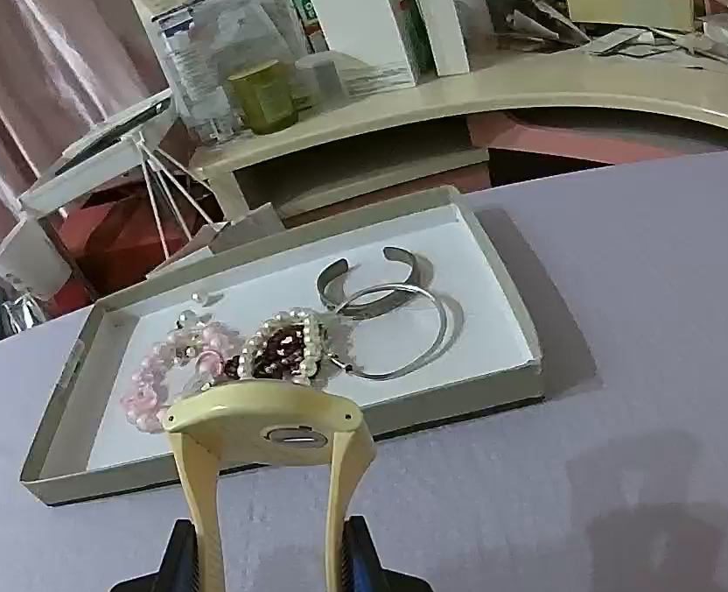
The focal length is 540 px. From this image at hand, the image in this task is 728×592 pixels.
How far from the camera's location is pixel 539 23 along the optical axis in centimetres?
77.7

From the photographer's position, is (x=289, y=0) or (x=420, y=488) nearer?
(x=420, y=488)

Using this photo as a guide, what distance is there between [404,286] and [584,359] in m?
0.12

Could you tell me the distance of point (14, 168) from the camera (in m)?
0.94

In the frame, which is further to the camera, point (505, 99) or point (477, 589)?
point (505, 99)

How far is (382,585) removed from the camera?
8.7 cm

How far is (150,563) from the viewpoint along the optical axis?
225 mm

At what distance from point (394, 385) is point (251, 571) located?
11.8 centimetres

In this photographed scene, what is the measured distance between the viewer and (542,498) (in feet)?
0.68

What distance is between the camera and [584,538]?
187 mm

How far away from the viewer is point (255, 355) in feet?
1.04

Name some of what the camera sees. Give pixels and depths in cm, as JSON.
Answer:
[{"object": "cream wristwatch", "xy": [273, 531], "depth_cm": 22.6}]

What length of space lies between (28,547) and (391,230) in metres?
0.32

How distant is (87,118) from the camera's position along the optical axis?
0.97 m

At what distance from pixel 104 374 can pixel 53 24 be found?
2.714 feet

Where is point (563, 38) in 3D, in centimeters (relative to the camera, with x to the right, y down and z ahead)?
(33.0, -42.2, 75.9)

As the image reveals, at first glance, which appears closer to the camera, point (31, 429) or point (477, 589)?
point (477, 589)

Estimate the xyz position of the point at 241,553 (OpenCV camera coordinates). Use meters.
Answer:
(-0.053, 0.116, 0.220)
